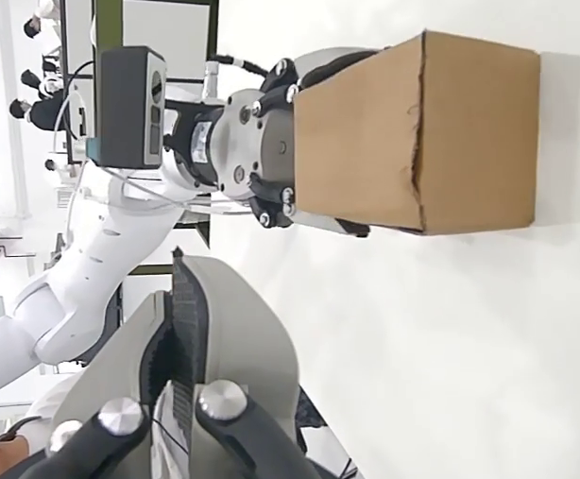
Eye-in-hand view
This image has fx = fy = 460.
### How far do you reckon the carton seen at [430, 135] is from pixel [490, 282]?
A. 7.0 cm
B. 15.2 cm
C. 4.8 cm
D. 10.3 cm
D

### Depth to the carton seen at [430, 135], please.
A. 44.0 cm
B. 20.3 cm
B

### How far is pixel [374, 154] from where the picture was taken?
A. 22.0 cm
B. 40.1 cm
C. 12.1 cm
A

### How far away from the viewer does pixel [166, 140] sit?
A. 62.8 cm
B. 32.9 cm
B

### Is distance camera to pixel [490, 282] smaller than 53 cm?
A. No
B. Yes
B

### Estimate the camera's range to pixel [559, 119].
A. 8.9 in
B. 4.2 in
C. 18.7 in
A

